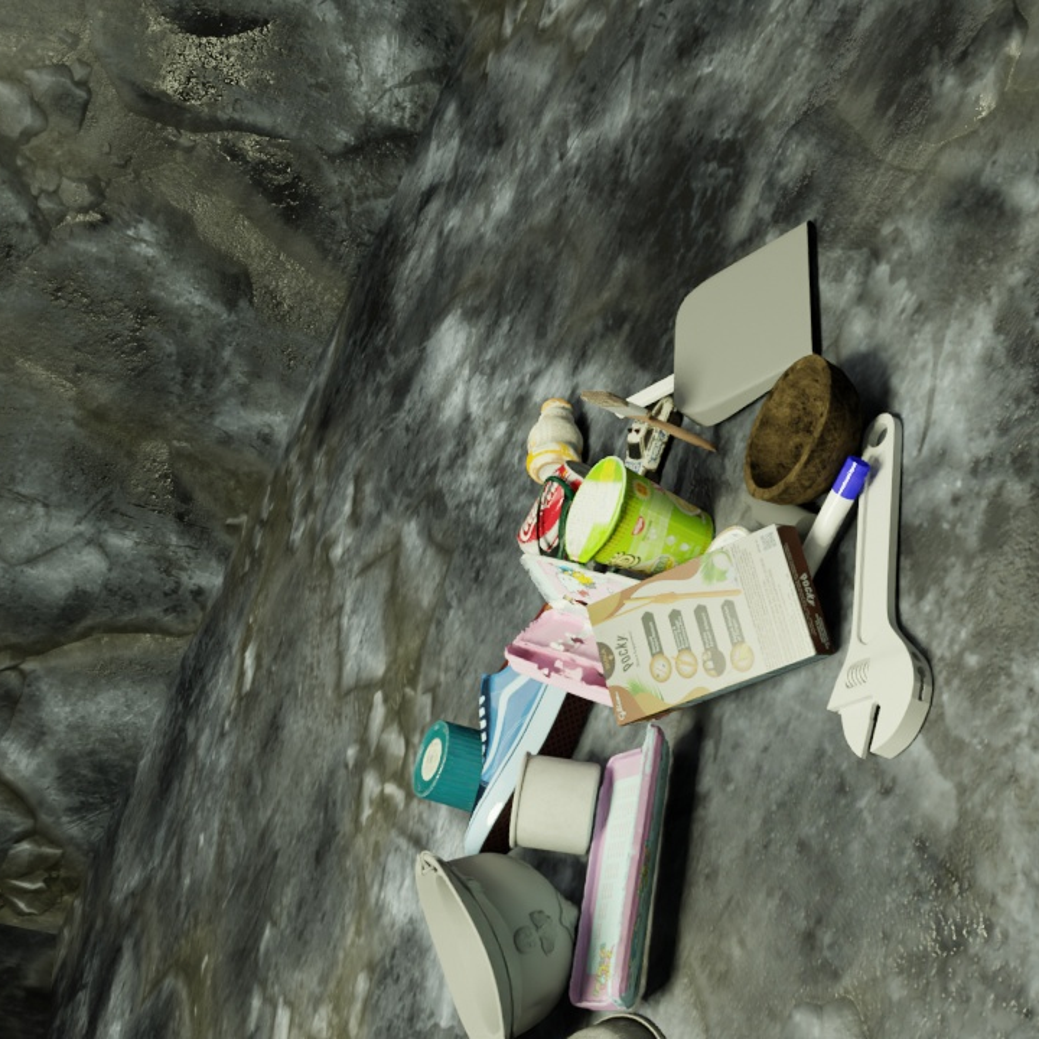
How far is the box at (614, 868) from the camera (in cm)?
106.8
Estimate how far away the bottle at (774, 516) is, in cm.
107.6
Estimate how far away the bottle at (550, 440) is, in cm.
150.6
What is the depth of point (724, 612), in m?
1.004
